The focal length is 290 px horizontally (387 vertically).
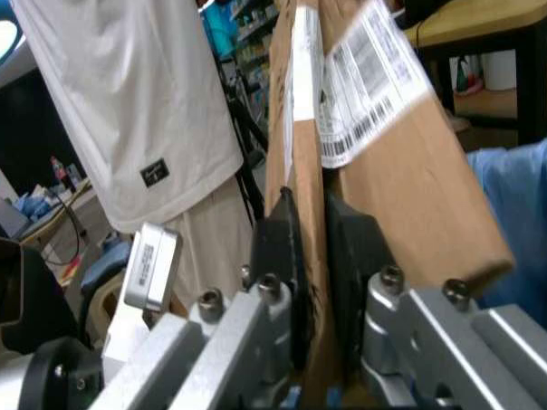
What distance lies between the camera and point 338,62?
0.536 ft

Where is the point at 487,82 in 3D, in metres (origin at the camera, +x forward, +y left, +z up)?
(2.210, -1.642, 0.702)

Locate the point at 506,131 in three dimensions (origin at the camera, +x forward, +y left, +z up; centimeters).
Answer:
(175.7, -142.5, 33.6)

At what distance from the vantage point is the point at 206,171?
67.8 centimetres

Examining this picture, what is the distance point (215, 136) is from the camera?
0.69m

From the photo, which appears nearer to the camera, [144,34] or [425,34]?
[144,34]

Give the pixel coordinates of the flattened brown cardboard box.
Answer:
(416, 190)

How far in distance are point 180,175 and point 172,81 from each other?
15.3 cm

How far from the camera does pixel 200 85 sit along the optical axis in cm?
67.4

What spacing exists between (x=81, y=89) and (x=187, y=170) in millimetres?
239

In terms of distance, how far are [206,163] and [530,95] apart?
904 mm

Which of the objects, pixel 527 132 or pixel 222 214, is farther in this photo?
pixel 527 132

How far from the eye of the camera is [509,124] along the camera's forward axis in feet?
5.63

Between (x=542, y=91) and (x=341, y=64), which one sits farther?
(x=542, y=91)

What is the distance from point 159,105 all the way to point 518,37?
0.94 meters

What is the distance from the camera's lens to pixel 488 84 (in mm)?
2203

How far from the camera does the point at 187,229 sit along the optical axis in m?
0.68

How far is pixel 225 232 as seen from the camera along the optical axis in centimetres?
70.5
